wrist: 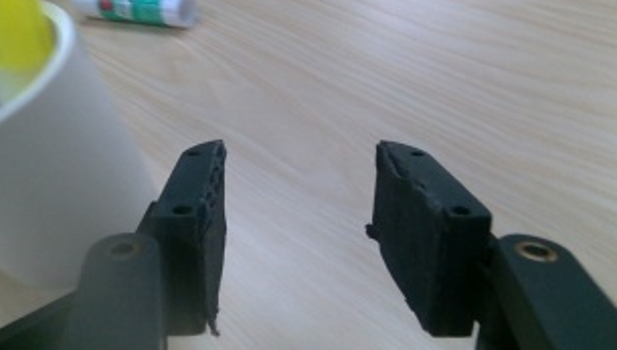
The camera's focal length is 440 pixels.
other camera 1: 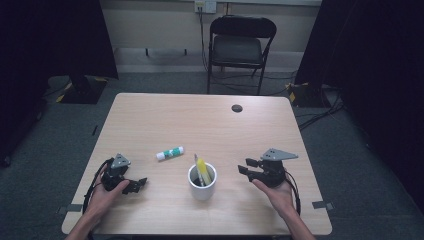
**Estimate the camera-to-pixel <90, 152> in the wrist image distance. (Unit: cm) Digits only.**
15.6

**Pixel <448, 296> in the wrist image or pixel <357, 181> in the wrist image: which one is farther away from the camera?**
pixel <357, 181> in the wrist image

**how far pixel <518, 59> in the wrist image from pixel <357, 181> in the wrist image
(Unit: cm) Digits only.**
12.7

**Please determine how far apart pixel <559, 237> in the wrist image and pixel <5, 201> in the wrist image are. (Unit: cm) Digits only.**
21.3

